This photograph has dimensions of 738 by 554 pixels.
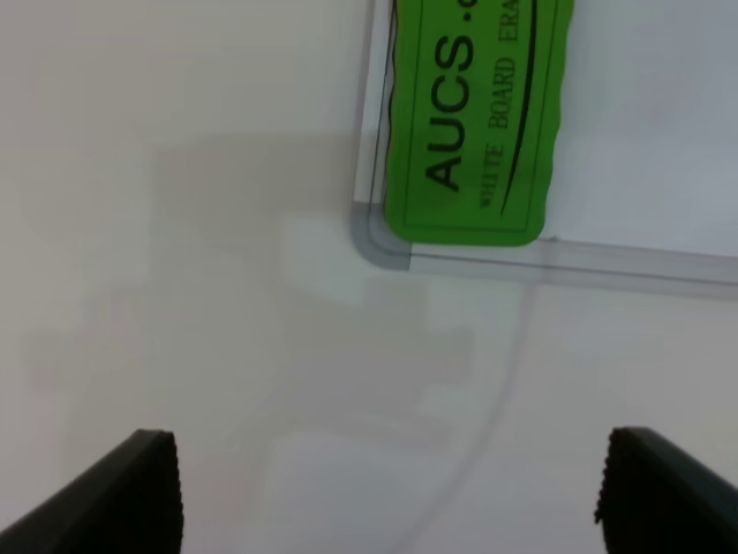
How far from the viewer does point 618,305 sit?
0.311 meters

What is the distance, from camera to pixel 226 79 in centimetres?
28.4

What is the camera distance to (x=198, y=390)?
0.325 m

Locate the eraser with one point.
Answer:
[475, 127]

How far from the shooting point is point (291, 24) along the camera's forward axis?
27.9cm

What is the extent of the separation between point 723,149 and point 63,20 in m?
0.270

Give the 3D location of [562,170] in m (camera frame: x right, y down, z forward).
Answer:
(0.081, -0.043, 0.293)

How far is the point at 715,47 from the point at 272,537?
0.296 metres

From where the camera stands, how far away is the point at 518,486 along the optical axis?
341mm

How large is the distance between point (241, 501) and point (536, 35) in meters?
0.249

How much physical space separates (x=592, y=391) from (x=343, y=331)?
11.8 centimetres

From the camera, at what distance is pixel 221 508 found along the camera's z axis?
346 mm

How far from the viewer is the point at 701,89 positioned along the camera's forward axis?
0.284 metres

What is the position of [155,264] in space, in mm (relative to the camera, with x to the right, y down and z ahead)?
(-93, -3, 307)

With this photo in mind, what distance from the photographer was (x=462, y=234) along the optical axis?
28.5 centimetres
